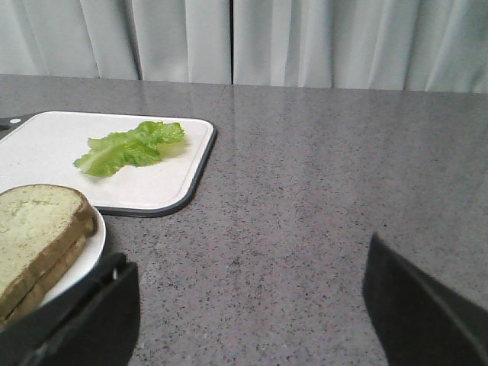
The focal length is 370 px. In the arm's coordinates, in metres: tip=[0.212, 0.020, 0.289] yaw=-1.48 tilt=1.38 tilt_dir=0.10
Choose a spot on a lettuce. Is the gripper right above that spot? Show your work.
Lettuce: pixel (129, 148)
Where the gripper would land: below the image
Gap right in the image ≈ -0.162 m
Gap up in the image ≈ 0.365 m
Image right, in the arm's axes = (cos(yaw), sin(yaw)) = (cos(-1.48), sin(-1.48)) = (0.091, -0.996)
Image up, in the arm's axes = (-sin(yaw), cos(yaw)) = (0.996, 0.091)
Move = gap right * image right + gap up * image up = -0.162 * (0.091, -0.996) + 0.365 * (0.996, 0.091) = (0.349, 0.195) m
Goal = tip + move = (0.212, 0.020) + (0.349, 0.195) = (0.561, 0.215) m
Distance to move = sqrt(0.349^2 + 0.195^2) = 0.400 m
Lined up (within 0.02 m)? 0.400 >= 0.02, so no
